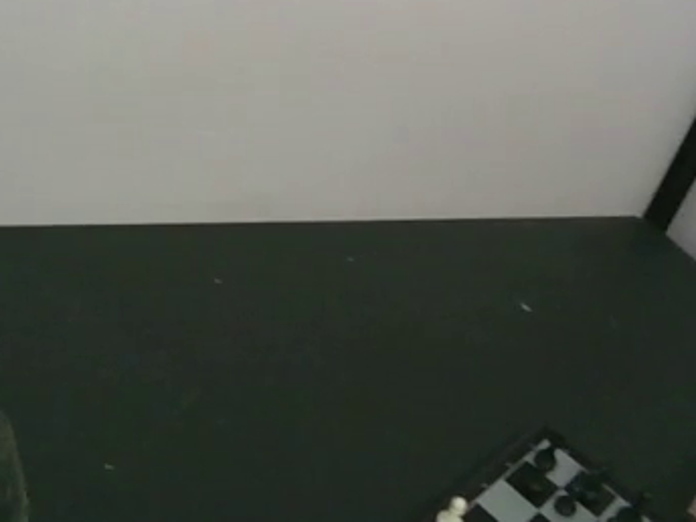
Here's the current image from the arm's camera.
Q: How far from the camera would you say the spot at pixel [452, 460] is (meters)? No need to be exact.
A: Somewhere near 0.59 m.
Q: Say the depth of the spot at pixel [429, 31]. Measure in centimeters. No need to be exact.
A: That's 75 cm.
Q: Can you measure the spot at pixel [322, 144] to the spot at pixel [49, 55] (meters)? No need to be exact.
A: About 0.27 m.
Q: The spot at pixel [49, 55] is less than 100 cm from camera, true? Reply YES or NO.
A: YES
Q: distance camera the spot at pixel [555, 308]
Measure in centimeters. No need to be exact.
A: About 78 cm from the camera.
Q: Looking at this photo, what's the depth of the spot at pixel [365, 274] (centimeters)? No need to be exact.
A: The camera is 75 cm from the spot at pixel [365, 274].
